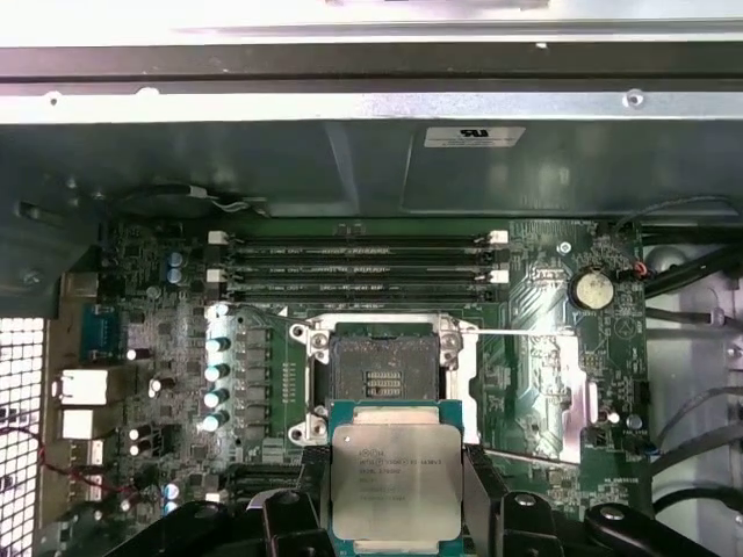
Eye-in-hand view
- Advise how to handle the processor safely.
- Hold by edges, avoid touching contacts.
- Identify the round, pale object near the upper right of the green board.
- It is a coin-cell battery.
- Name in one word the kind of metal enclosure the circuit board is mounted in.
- Chassis
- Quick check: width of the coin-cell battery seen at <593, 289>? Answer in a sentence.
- It's about 2.4 cm across.
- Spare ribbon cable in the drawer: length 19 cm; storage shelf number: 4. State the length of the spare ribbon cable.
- 19 cm
